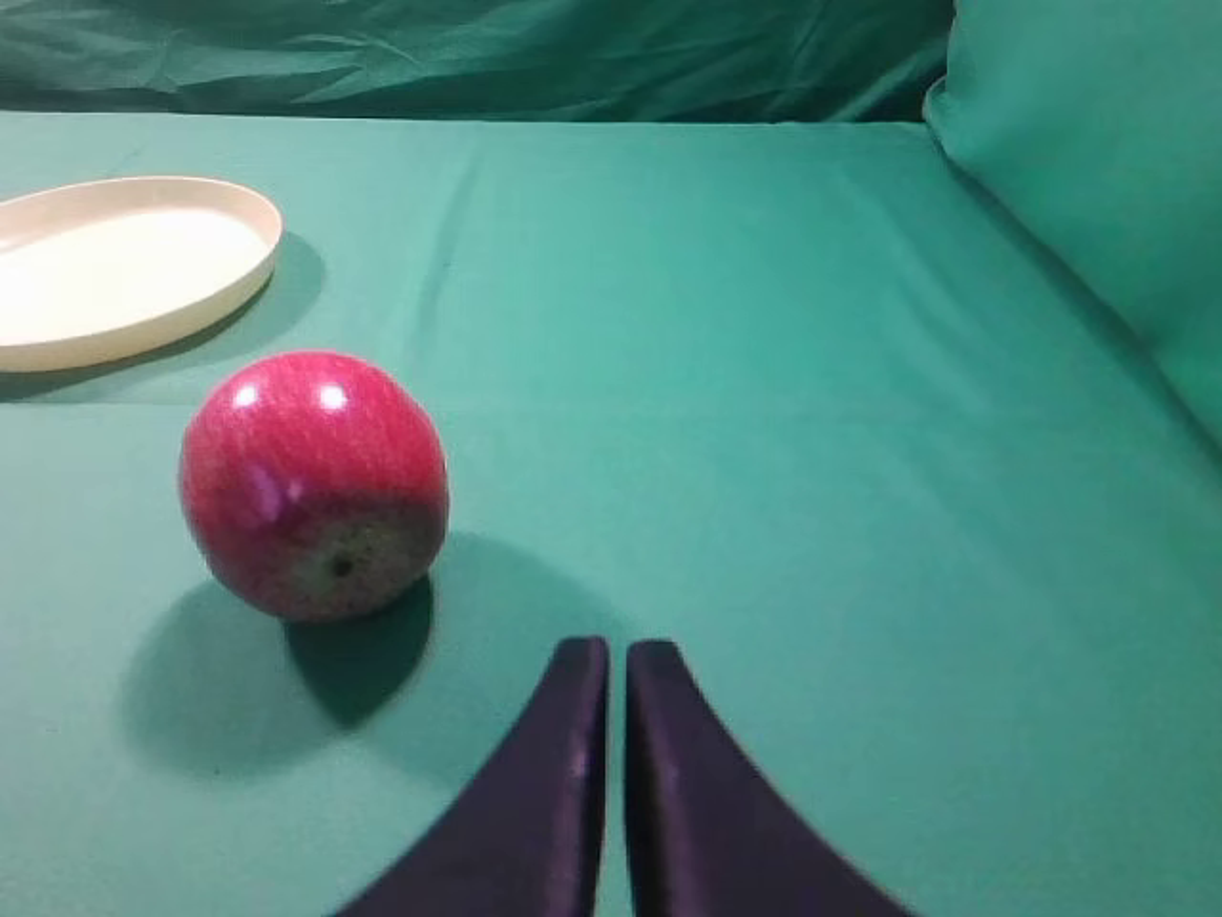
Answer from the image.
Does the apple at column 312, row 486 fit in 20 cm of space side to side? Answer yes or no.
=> yes
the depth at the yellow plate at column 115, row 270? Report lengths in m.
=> 0.499 m
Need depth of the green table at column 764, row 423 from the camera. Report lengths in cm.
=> 39.1 cm
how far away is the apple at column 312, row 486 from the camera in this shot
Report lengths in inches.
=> 10.3 in
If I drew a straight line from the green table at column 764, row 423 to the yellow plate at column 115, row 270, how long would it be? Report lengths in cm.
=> 35.1 cm
